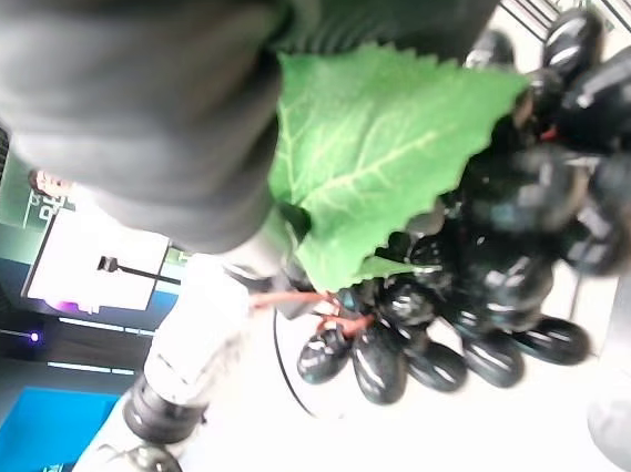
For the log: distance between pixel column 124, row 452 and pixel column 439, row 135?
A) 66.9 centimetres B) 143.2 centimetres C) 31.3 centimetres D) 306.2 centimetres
C) 31.3 centimetres
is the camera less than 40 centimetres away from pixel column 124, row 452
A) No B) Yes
B) Yes
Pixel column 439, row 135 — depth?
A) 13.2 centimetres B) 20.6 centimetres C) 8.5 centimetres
C) 8.5 centimetres
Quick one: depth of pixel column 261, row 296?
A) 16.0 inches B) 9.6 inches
B) 9.6 inches
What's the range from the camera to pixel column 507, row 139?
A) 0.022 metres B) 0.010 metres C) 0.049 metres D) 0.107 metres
D) 0.107 metres
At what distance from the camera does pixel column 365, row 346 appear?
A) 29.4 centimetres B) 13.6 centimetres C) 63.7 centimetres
B) 13.6 centimetres
